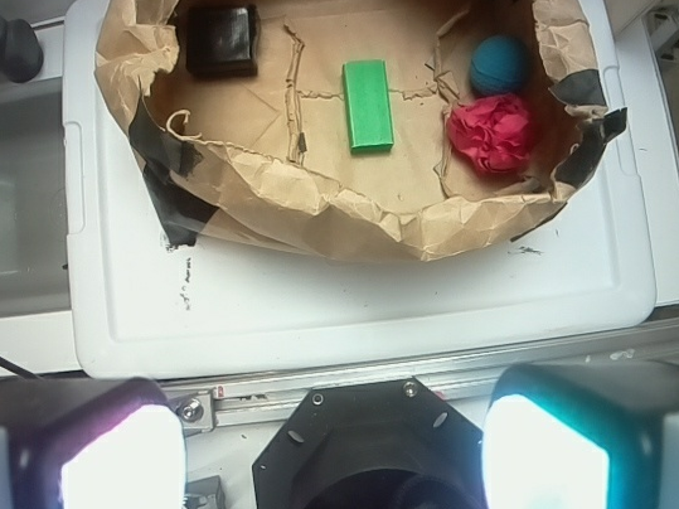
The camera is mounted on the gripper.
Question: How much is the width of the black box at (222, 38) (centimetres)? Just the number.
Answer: 5.0

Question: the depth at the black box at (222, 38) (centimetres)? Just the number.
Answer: 28.2

